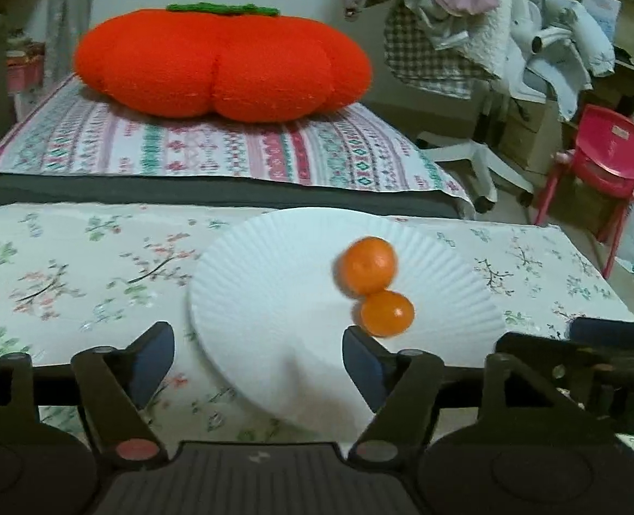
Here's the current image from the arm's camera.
Can you tell how far the point at column 182, row 312 is from the camera? Reply in plain English. -> The estimated depth of the point at column 182, row 312 from the camera is 0.262 metres.
Depth check: is the point at column 37, row 118 in front of the point at column 591, row 166 from the camera's point of view? -> Yes.
Distance from camera: which is greater, the point at column 568, row 45 or the point at column 193, row 4? Reply in plain English. -> Out of the point at column 568, row 45 and the point at column 193, row 4, the one further from the camera is the point at column 568, row 45.
Find the depth of the point at column 418, row 369. Reply in plain English. -> In this image, the depth of the point at column 418, row 369 is roughly 0.096 metres.
The point at column 125, row 61 is how far from the camera? Reply in plain English. -> From where the picture was taken, the point at column 125, row 61 is about 0.329 metres away.
